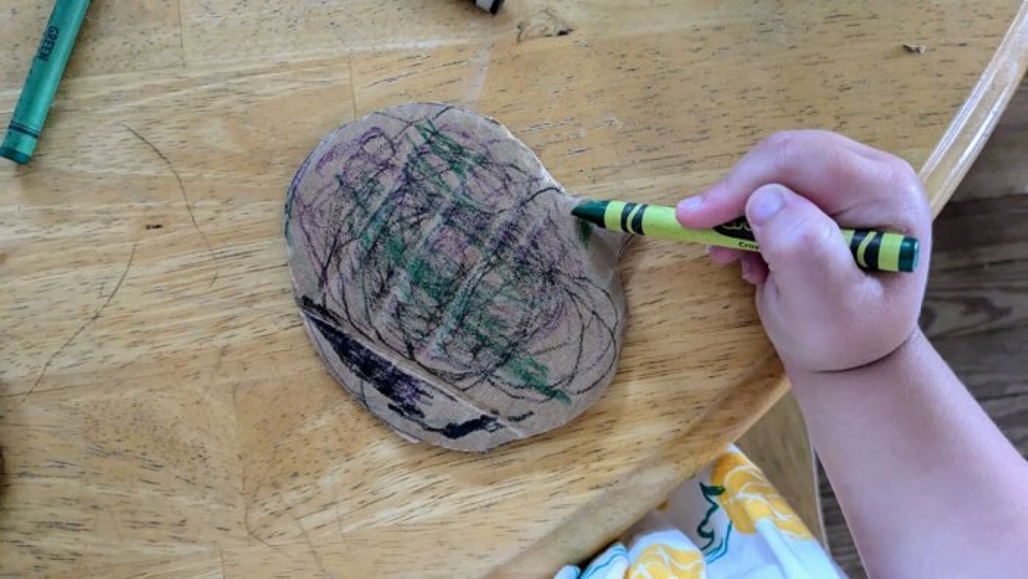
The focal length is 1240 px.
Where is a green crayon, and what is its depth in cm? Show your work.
Position in the image: (742, 234)
Endpoints: (572, 210), (915, 254)
Size in pixels = √((915 - 572)² + (254 - 210)²) = 346 px
True size ≈ 9.0 cm
Depth = focal length · true size / size in pixels = 1240 · 9.0 / 346 = 32.3 cm
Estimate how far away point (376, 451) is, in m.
0.344
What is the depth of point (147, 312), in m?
0.350
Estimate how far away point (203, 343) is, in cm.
34.9
